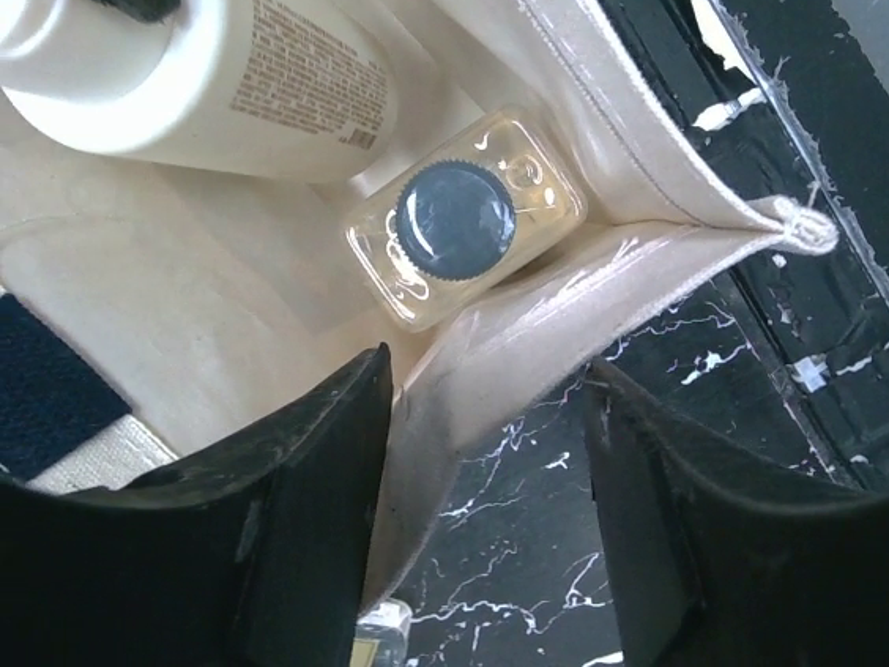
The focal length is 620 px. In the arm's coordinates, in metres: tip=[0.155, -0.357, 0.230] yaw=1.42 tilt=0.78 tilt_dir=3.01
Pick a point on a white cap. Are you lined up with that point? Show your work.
White cap: at (68, 48)
Going straight down, the gripper lands at: (485, 371)
Error right in the picture: about -0.080 m
Error up in the picture: about 0.070 m
Picture right, in the arm's axes = (cos(yaw), sin(yaw)) = (cos(1.42), sin(1.42)) = (0.150, 0.989)
Picture up, in the arm's axes = (-sin(yaw), cos(yaw)) = (-0.989, 0.150)
Move = error right * picture right + error up * picture up = -0.080 * (0.150, 0.989) + 0.070 * (-0.989, 0.150) = (-0.081, -0.069) m
Target = tip + move = (0.155, -0.357) + (-0.081, -0.069) = (0.074, -0.426) m
Length of the move = sqrt((-0.081)^2 + (-0.069)^2) = 0.106 m
Lined up (within 0.02 m)? 0.106 >= 0.02, so no
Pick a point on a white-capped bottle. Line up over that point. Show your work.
White-capped bottle: at (257, 82)
Going straight down, the gripper lands at: (485, 371)
Error right in the picture: about -0.059 m
Error up in the picture: about 0.072 m
Picture right, in the arm's axes = (cos(yaw), sin(yaw)) = (cos(1.42), sin(1.42)) = (0.150, 0.989)
Picture up, in the arm's axes = (-sin(yaw), cos(yaw)) = (-0.989, 0.150)
Move = error right * picture right + error up * picture up = -0.059 * (0.150, 0.989) + 0.072 * (-0.989, 0.150) = (-0.080, -0.048) m
Target = tip + move = (0.155, -0.357) + (-0.080, -0.048) = (0.075, -0.405) m
Length of the move = sqrt((-0.080)^2 + (-0.048)^2) = 0.093 m
Already lined up (within 0.02 m)? 0.093 >= 0.02, so no
